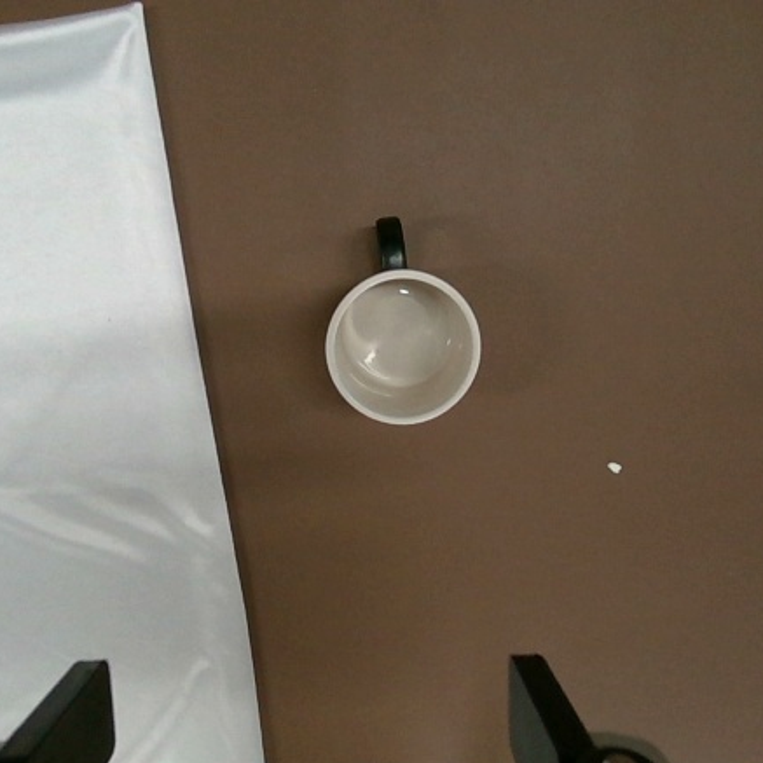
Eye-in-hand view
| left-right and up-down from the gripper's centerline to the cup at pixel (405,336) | Right: 50 millimeters, up: 83 millimeters. |
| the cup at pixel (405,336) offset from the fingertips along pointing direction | 340 millimeters. |
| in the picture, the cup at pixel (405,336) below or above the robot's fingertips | Above. |
